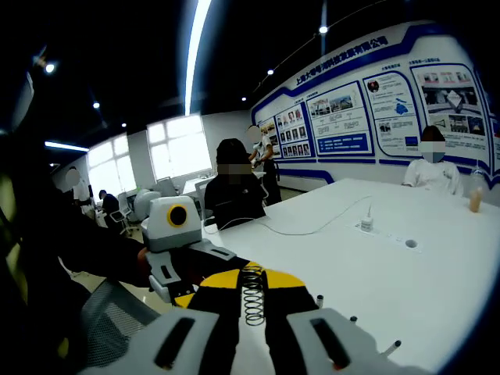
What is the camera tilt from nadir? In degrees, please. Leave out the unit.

79

